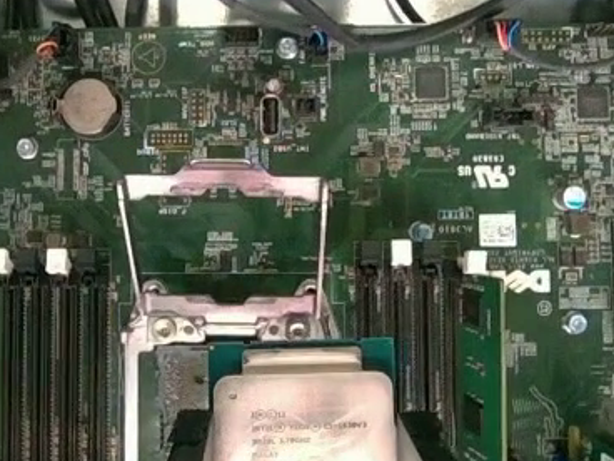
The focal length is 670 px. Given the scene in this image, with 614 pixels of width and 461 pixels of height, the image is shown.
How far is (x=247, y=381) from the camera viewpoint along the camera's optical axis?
0.527 feet

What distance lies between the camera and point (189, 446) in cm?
13.7

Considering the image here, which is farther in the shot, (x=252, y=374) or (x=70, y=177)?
(x=70, y=177)

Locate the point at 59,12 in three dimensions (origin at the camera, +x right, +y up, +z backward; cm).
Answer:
(-9.7, 8.5, -24.8)

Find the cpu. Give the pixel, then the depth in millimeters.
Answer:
(304, 448), 160 millimeters

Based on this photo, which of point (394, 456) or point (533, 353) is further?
point (533, 353)

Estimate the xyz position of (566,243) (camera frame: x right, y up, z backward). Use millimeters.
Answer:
(92, -4, -241)

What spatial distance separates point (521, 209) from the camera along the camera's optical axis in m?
0.240

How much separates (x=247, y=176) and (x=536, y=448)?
5.45 inches

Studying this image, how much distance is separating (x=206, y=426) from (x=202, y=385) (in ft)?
0.284

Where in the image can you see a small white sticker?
[499,226]

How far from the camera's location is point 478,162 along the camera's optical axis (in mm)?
239

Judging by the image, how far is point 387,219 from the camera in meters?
0.238

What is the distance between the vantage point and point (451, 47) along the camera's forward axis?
239 millimetres

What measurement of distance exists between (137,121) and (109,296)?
63mm

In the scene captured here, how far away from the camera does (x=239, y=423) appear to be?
0.159m

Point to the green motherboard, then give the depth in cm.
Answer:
(204, 79), 23.5 cm

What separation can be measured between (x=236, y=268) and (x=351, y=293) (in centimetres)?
4.2

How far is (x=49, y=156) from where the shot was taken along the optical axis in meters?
0.233
